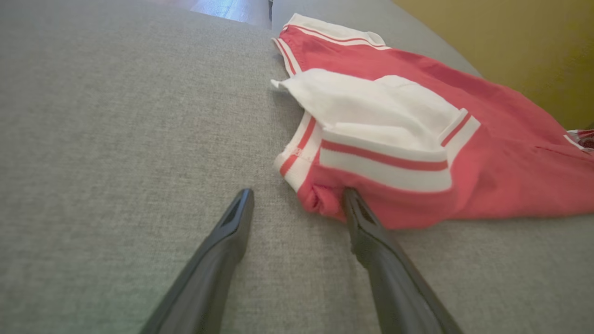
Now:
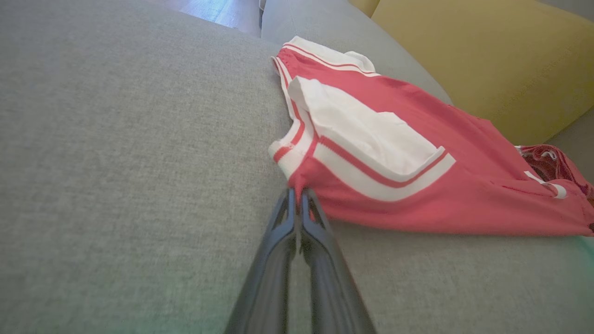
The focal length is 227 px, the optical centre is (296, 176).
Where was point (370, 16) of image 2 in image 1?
out of view
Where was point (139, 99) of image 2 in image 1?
[119, 118]
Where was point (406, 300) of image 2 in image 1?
out of view
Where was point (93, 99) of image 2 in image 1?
[62, 124]
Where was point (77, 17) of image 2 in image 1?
[58, 25]
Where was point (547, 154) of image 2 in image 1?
out of view
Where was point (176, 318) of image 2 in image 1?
out of view
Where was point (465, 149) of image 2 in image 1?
[521, 142]
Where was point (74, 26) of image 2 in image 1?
[53, 36]
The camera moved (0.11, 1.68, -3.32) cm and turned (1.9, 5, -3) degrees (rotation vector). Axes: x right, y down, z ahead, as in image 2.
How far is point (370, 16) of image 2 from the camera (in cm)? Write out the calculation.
In image 1: out of view, so can't triangulate
Estimated depth ≈ 139.5 cm
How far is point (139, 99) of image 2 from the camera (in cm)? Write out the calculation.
In image 1: (119, 118)
Lens distortion: small
Without the rotation = (119, 118) rotated by (-1.9, -5, 3) degrees = (90, 112)
Disparity in x = 90 − 139 = -49 px
Pixels from centre = 90 − 296 = -206 px
Depth = (focal length × move right − pixels from centre × move ahead) / disparity = (227 × 0.11 − (-206) × (-3.32)) / (-49) = (24.97 − 683.92) / (-49) = -658.95 / (-49) = 13.4 cm
